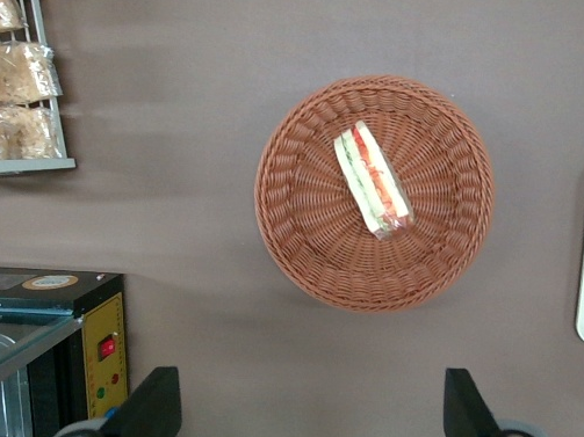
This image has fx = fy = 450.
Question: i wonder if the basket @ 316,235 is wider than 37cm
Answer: No

